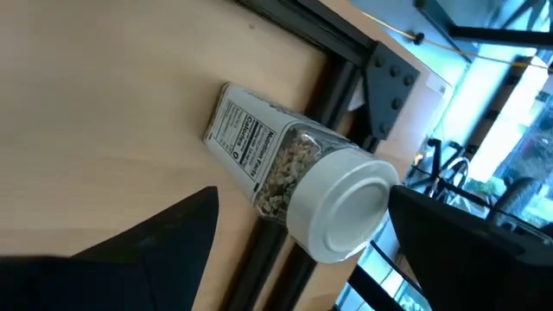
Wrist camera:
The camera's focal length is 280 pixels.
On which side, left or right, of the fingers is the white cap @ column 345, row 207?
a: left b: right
b: right

